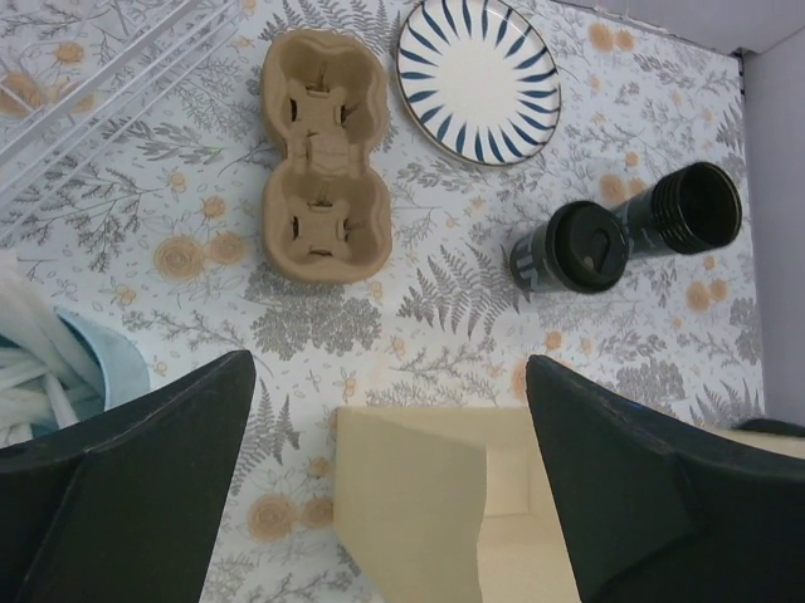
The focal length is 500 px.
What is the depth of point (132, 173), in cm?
42.1
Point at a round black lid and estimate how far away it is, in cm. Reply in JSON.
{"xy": [591, 248], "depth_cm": 44.8}
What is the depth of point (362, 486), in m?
0.362
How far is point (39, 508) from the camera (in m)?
0.061
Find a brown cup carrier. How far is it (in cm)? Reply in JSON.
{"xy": [325, 112], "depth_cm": 45.8}
